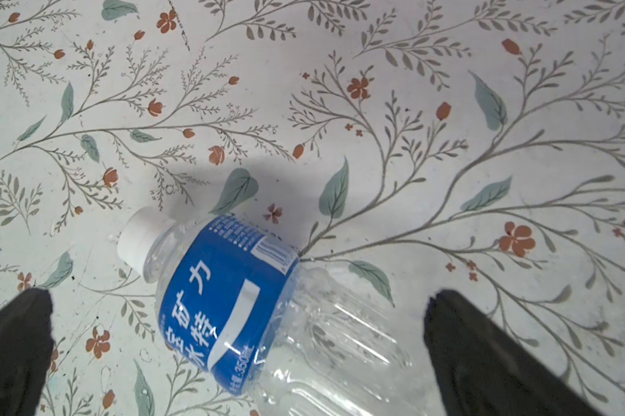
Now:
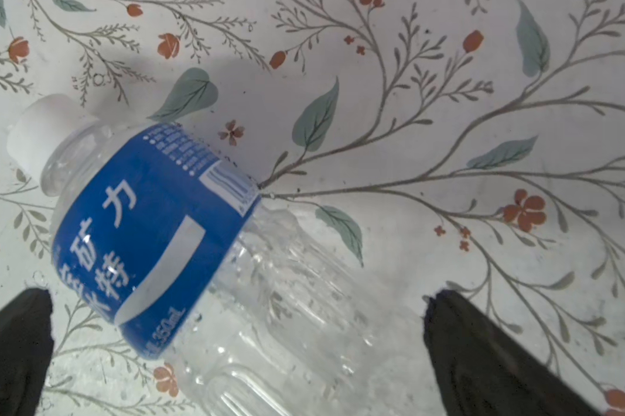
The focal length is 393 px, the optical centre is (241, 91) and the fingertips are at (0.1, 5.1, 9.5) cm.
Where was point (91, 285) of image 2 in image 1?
[188, 339]
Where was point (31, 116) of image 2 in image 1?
[132, 226]
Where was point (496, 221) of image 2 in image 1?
[494, 252]
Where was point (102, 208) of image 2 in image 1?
[189, 282]
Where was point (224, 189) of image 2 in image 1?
[269, 256]
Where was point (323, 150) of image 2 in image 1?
[345, 216]
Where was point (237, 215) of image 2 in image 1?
[280, 274]
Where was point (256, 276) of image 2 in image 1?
[310, 326]
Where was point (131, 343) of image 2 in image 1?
[220, 382]
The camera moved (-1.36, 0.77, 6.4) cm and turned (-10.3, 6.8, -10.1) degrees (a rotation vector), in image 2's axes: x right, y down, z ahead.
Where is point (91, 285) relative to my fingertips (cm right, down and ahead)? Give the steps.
In image 1: (188, 339)
Lens distortion: small, but non-square pixels can throw off triangulation
Depth: about 12.0 cm
Right of the camera: about -4.6 cm
Down from the camera: about 5.5 cm
Offset = (right, down, depth) - fingertips = (-4.6, 5.5, 12.0) - (0.1, 5.1, 9.5) = (-4.7, 0.4, 2.5) cm
Between the fingers? no
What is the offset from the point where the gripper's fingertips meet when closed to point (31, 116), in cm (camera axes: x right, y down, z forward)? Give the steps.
In image 1: (132, 226)
Lens distortion: small
Without the rotation = (132, 226) rotated by (10.3, -6.8, 10.1) degrees = (69, 130)
Disparity in x = 69 - 31 = 38 px
Pixels from centre = 69 - 241 = -172 px
Depth = (focal length * move right - pixels from centre * move ahead) / disparity = (393 * (-1.36) - (-172) * 6.4) / 38 = (-534.48 - (-1100.8)) / 38 = 566.32 / 38 = 14.9 cm
Right of the camera = (x - centre x) * depth / focal length = (31 - 241) * 14.9 / 393 = -8.0 cm
Down from the camera = (y - centre y) * depth / focal length = (116 - 91) * 14.9 / 393 = 0.9 cm
Offset = (right, down, depth) - fingertips = (-8.0, 0.9, 14.9) - (0.1, 5.1, 9.5) = (-8.1, -4.2, 5.4) cm
Between the fingers? no
